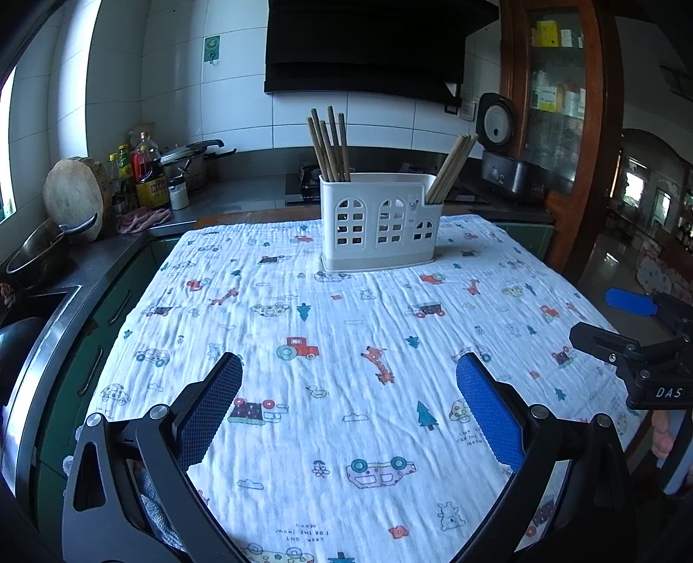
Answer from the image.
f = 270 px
When you look at this photo, can you tell me which of the two, the point at (348, 97) or the white utensil holder at (380, 221), is positioned farther away from the camera that took it?
Answer:
the point at (348, 97)
Roughly how much farther back than the point at (466, 348) is the point at (357, 309)? (in metres)
Answer:
about 0.057 meters
Determine the distance from the point at (466, 348) to the point at (245, 197). (in metres)
Answer:
about 0.795 meters
Range to the point at (248, 293)? (in metres)
Answer:
about 0.366 meters
